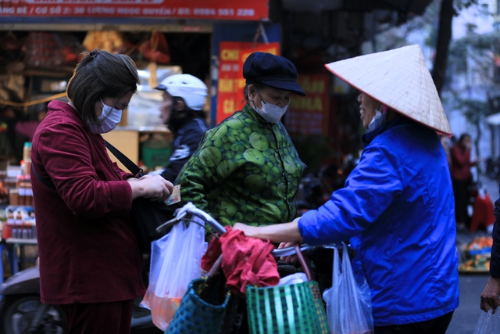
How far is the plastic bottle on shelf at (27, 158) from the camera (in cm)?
1250.8
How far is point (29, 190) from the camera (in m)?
11.95
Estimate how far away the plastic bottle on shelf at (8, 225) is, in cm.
1126.6
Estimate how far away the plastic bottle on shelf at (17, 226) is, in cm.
1124.2
